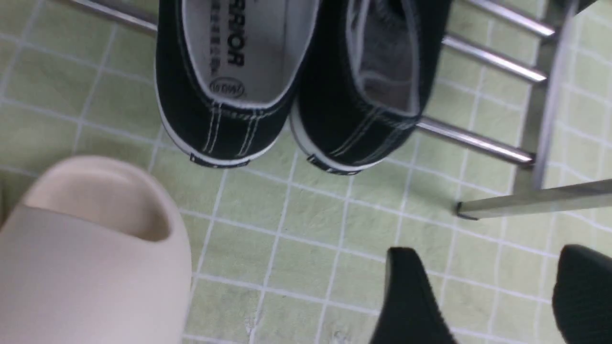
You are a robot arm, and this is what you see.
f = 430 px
1. Estimate how far from the lens pixel (65, 23) is. Give it in mm.
314 mm
2. Estimate how far from the lens pixel (453, 175) is. Give it in mm.
385 mm
3. Estimate how far from the lens pixel (560, 293) is. Give it in mm.
116 mm
4. Estimate how far from the lens pixel (42, 329) is. Give it in mm.
217 mm
5. Estimate how far from the lens pixel (357, 176) is. Give it in mm.
361 mm
6. Estimate how far from the lens pixel (479, 260) is. Give it in mm.
380 mm
7. Find the distance between pixel (65, 23) and pixel (560, 293). Give it in mm.
343 mm
8. Camera distance of pixel (108, 101) (mm)?
317 mm
